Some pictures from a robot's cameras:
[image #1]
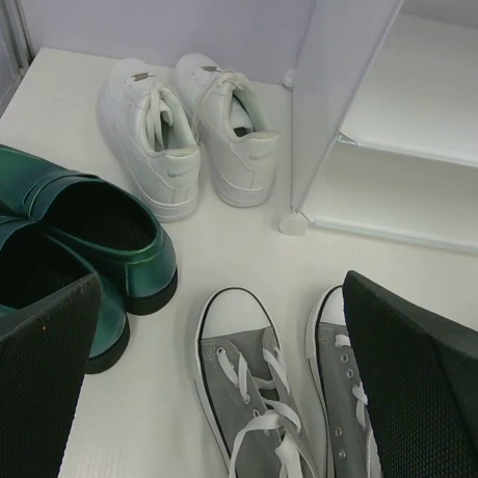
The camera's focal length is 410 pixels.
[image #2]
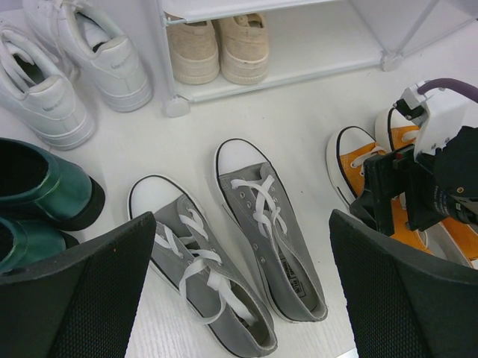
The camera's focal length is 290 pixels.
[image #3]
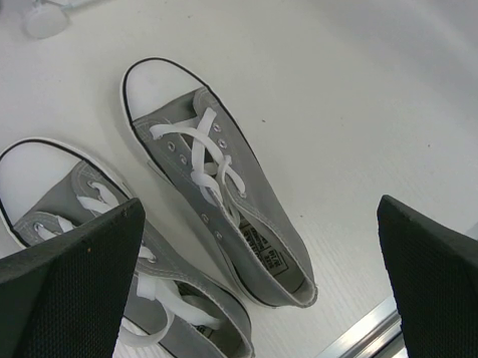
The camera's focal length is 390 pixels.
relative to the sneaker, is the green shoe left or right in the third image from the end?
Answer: Left.
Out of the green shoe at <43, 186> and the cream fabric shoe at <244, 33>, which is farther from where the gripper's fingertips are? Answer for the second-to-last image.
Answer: The cream fabric shoe.
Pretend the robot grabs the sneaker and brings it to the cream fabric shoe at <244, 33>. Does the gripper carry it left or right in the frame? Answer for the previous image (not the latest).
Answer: Right.
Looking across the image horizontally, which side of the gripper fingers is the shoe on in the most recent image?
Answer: Left.
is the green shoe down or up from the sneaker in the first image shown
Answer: Up.
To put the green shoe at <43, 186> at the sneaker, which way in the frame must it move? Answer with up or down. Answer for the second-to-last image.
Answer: Up.
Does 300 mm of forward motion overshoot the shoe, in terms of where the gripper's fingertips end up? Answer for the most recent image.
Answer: Yep.
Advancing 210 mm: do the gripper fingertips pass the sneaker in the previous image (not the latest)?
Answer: Nope.
